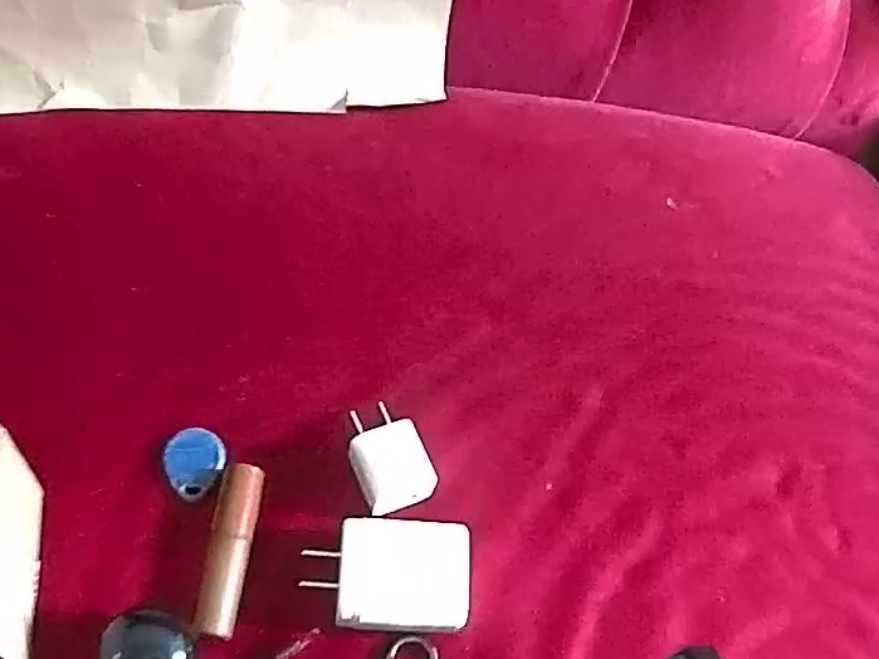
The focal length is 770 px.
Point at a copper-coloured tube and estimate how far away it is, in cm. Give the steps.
Location: (229, 545)
Edge pixels: (211, 637), (246, 465)
Apparent size = √((246 - 211)² + (637 - 465)²) = 176 px
Physical size ≈ 7.3 cm
Depth = focal length · physical size / apparent size = 770 · 7.3 / 176 = 31.9 cm
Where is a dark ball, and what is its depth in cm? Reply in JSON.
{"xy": [149, 652], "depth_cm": 26.5}
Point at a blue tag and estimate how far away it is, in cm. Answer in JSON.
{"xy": [191, 464], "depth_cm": 33.2}
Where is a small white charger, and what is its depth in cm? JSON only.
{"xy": [390, 459], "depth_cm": 31.9}
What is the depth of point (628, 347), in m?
0.380
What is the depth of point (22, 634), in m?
0.278
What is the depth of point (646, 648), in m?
0.314
